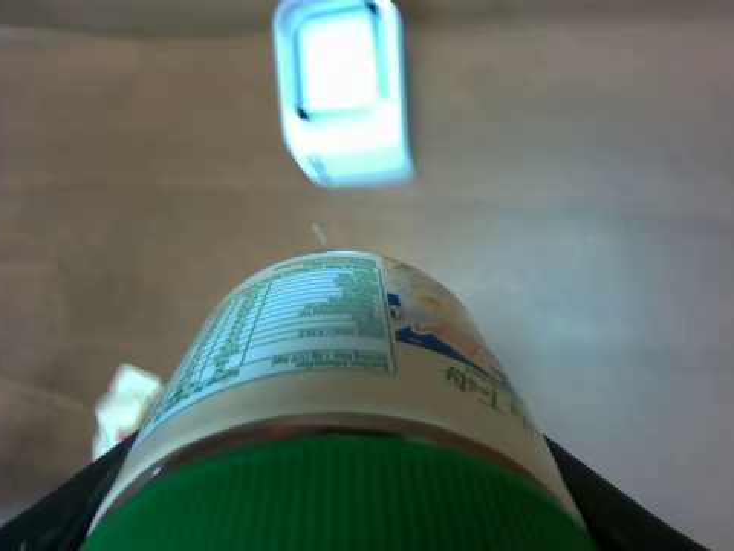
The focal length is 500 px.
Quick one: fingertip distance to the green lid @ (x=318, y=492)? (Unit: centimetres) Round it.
4
